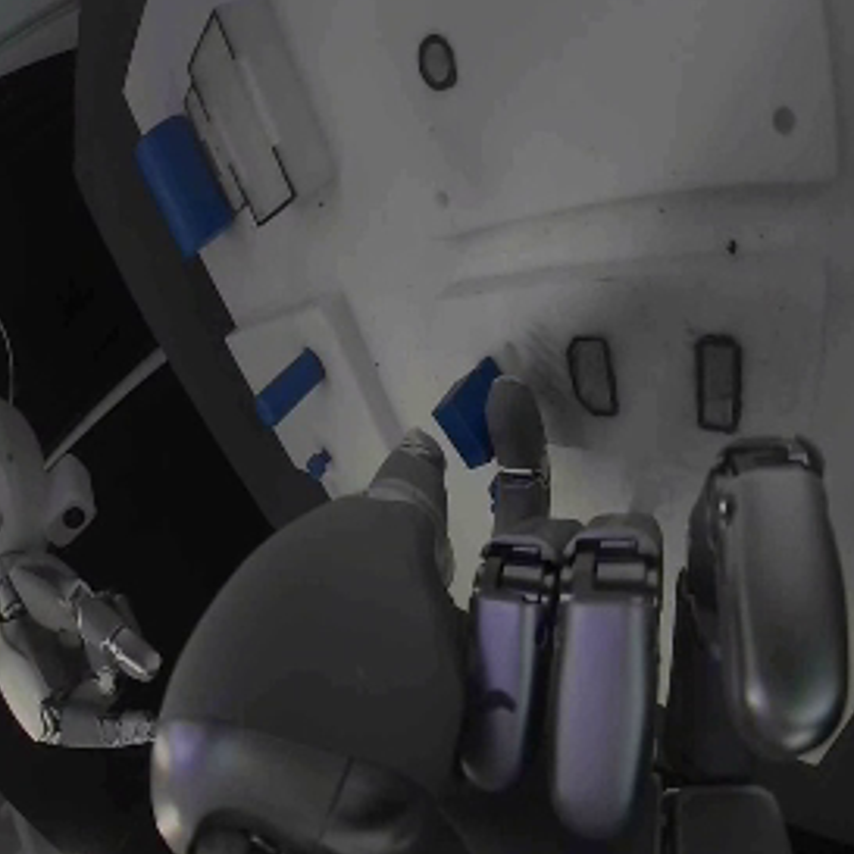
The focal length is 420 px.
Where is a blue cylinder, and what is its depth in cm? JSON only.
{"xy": [305, 373], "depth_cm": 20.4}
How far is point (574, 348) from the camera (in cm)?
11.8
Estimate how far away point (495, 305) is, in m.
0.127
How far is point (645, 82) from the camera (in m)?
0.066
